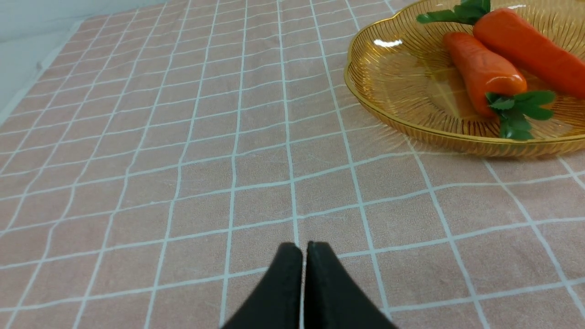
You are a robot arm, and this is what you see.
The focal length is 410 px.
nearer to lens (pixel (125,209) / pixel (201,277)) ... Pixel (201,277).
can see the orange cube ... No.
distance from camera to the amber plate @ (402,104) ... 35.3 cm.
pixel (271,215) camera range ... 29.3 cm.
